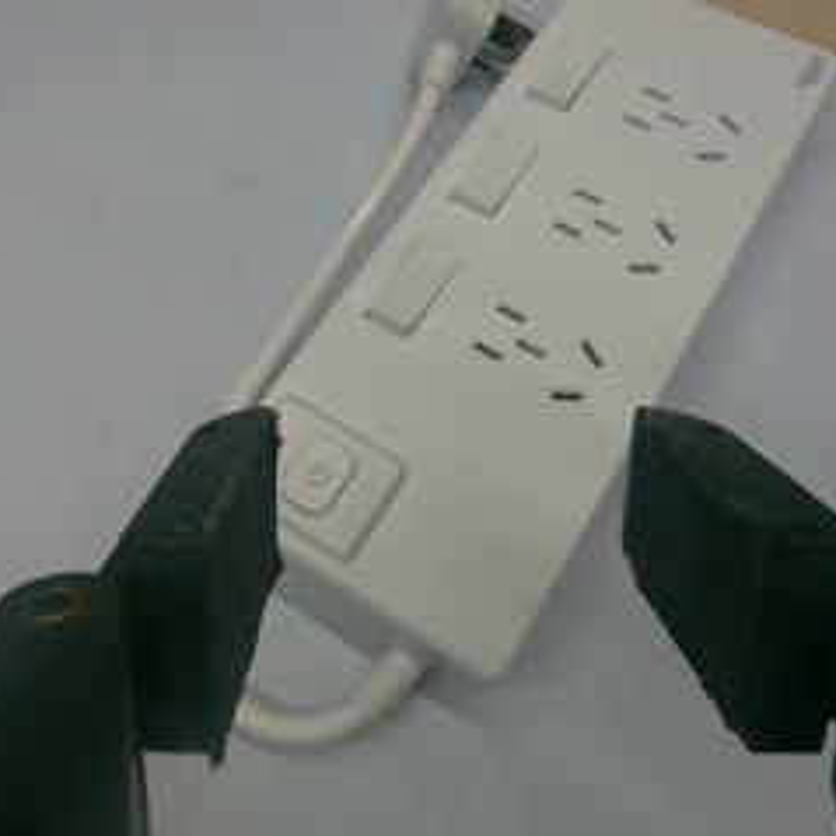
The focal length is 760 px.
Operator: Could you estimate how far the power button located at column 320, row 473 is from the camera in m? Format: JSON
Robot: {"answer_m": 0.182}
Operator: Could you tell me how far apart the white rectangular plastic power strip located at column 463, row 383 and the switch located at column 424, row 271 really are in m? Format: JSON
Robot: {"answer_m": 0.034}
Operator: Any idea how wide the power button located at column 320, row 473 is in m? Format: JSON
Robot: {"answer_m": 0.014}
